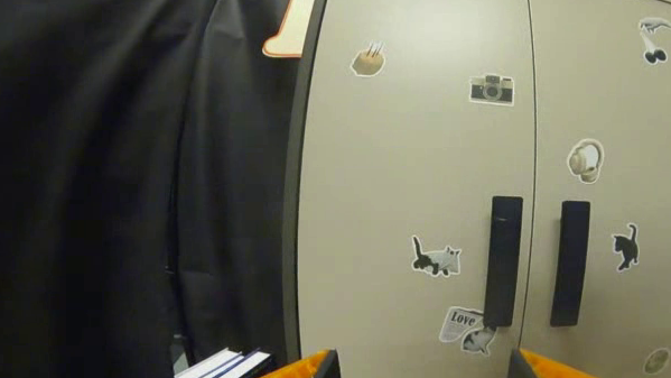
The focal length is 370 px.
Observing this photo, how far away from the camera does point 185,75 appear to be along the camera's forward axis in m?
0.770

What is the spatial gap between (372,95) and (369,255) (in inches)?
7.39

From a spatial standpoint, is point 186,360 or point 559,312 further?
point 186,360

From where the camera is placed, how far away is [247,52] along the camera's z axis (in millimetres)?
821

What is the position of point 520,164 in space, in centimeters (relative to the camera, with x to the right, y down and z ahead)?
(18.2, -2.9, 32.1)

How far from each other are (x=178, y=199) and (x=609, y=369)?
0.869 metres

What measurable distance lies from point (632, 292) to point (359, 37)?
0.453 meters

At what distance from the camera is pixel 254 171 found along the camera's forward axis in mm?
808

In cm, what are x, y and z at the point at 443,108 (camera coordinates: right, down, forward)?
(10.7, -9.5, 34.5)

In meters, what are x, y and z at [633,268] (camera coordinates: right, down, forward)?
(0.315, 0.100, 0.278)

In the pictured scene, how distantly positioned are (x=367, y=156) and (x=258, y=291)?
0.586 metres

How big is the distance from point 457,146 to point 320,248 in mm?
184

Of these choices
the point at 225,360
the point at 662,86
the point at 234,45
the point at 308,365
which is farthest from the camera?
the point at 234,45

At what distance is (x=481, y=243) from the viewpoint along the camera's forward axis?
1.073 ft

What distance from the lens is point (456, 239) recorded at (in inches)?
13.17

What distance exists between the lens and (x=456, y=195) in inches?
13.26

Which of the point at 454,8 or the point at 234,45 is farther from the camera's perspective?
the point at 234,45

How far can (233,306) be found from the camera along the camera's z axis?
80.8 centimetres

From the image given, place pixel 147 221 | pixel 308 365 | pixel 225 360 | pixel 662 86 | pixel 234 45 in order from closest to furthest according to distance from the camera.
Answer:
pixel 308 365
pixel 662 86
pixel 225 360
pixel 147 221
pixel 234 45

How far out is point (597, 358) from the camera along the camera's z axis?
28.0 centimetres

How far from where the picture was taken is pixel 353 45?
37.6 centimetres

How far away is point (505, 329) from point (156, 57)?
0.854 m

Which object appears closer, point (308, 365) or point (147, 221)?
point (308, 365)
